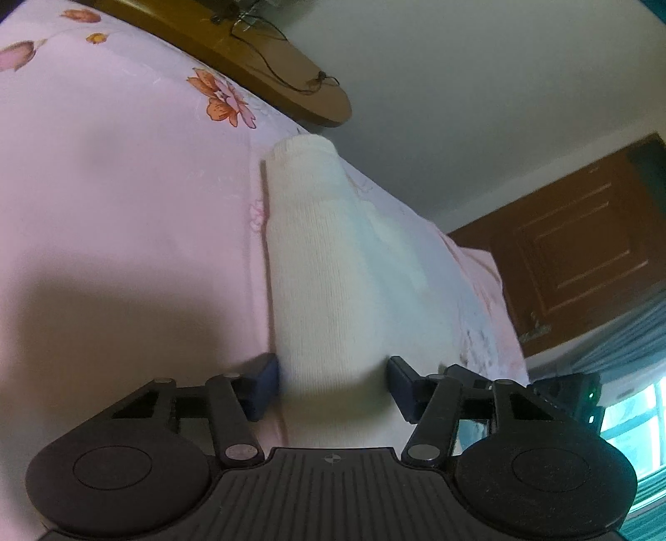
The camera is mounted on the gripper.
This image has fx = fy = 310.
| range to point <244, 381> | 10.3 centimeters |
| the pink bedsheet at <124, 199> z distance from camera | 11.2 centimeters |
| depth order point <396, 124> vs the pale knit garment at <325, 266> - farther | point <396, 124> |
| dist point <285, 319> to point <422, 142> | 128.3 centimeters |
